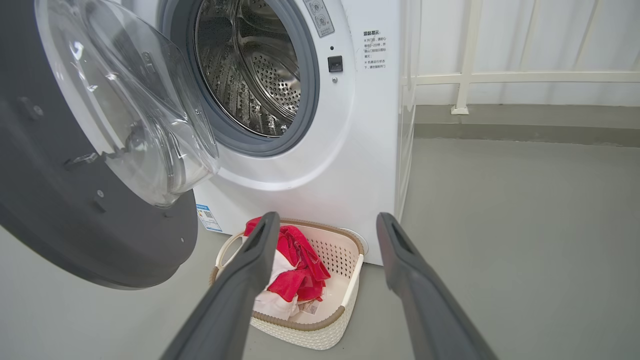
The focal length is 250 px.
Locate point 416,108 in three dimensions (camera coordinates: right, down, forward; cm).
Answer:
(49.0, -46.4, 123.5)

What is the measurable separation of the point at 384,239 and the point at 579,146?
1.29 m

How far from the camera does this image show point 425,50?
1.09 meters

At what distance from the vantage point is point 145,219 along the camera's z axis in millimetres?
267

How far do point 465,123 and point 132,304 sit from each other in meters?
1.34

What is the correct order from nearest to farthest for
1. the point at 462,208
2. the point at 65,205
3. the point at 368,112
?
the point at 65,205 < the point at 368,112 < the point at 462,208

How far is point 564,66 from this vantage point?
94.7 cm

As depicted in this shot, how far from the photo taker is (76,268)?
19.8 centimetres

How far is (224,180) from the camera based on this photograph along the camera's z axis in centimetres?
60.4

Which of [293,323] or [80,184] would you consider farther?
[293,323]

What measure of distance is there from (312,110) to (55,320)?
868 mm

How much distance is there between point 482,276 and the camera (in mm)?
555

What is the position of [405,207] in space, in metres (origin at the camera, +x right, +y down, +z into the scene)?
(0.270, 0.020, 0.776)

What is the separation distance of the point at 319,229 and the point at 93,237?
1.351 feet

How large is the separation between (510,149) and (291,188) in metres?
0.94

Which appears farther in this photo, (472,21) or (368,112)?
(472,21)

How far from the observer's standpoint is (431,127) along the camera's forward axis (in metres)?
1.10

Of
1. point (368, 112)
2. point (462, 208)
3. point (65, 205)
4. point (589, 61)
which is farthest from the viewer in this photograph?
point (589, 61)

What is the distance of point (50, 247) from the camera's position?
0.581 ft

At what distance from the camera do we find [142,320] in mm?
595

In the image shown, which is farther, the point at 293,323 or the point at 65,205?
the point at 293,323

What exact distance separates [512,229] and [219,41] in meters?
0.95

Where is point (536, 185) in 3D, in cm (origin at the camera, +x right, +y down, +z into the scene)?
(69.6, -5.0, 77.0)
